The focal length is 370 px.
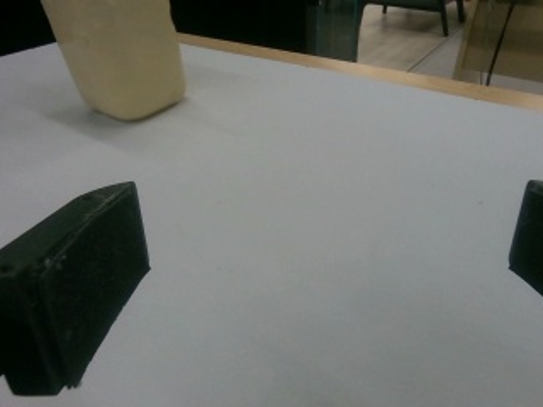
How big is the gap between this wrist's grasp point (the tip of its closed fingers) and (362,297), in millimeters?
89

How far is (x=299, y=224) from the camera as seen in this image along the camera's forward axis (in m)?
0.233

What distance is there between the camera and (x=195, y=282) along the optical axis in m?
0.203

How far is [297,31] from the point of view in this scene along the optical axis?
1.555 meters

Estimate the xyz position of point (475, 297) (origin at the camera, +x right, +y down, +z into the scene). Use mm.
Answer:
(104, 48, 178)

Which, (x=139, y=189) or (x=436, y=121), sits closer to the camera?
(x=139, y=189)

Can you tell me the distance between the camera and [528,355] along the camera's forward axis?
152 millimetres

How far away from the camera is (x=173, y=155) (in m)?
0.311

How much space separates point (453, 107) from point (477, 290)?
23.2cm

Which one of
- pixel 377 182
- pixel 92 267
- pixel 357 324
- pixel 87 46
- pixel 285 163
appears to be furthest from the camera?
pixel 87 46

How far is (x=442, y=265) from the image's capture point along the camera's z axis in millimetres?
196

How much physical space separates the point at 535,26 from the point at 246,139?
4.597ft

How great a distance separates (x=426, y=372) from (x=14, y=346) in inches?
5.85

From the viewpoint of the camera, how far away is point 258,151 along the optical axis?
306 mm

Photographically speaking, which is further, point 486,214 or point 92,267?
point 486,214

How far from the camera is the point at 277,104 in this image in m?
0.377

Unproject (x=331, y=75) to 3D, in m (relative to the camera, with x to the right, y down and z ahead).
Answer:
(0.073, -0.153, 0.436)

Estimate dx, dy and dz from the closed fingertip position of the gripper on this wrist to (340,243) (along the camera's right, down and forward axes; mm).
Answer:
(23, 17, 105)

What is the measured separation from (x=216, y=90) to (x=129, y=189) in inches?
13.77

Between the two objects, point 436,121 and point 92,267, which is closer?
point 92,267

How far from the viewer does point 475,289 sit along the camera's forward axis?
0.182m

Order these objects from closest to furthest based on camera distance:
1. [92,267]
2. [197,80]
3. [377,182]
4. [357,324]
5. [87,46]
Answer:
[92,267] < [357,324] < [377,182] < [87,46] < [197,80]

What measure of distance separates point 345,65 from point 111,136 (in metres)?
0.336

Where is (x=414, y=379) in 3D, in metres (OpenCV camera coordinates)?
(0.061, 0.074, 0.150)

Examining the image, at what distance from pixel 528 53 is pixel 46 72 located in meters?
1.483

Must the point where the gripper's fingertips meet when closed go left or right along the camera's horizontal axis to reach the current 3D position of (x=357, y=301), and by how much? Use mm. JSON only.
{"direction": "right", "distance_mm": 26}

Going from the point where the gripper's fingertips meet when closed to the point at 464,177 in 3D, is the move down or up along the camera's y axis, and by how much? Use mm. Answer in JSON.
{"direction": "up", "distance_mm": 26}
